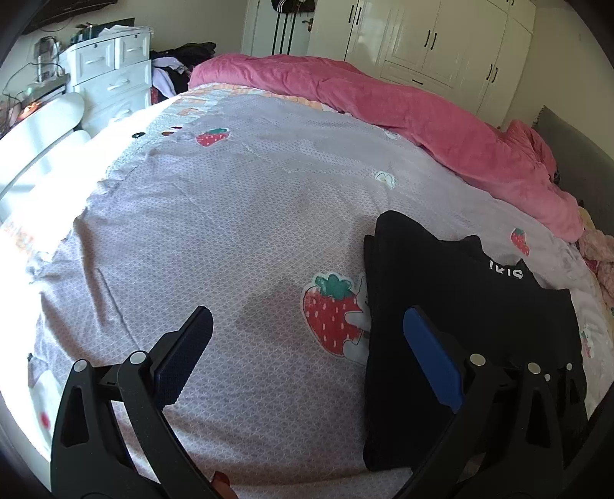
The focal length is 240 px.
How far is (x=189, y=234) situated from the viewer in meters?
0.205

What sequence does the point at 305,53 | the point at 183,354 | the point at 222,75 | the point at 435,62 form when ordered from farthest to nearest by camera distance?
the point at 305,53
the point at 435,62
the point at 222,75
the point at 183,354

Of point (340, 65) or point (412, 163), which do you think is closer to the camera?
point (412, 163)

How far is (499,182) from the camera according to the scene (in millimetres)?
385

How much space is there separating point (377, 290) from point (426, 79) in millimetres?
2722

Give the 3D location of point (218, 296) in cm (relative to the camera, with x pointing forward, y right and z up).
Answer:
(17.3, -6.9, -4.0)

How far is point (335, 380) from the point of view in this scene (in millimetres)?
146

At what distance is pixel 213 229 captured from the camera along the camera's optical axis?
0.702 ft

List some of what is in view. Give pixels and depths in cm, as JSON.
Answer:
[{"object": "bed sheet", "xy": [215, 238], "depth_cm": 20.9}, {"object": "white lettering", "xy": [506, 270], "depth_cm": 25.0}, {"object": "pink duvet", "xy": [422, 115], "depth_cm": 46.2}]

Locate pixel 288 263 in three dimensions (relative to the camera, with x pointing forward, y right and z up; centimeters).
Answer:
(20.8, -1.6, -1.7)

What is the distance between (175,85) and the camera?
1.051 metres

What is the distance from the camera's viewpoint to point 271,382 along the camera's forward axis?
5.37 inches

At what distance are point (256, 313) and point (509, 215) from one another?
53.3 centimetres

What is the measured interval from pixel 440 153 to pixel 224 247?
0.487 m

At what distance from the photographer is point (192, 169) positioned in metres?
0.265

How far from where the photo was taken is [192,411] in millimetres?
110

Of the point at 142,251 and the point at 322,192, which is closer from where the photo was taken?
the point at 142,251

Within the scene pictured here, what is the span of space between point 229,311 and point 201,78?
0.859m
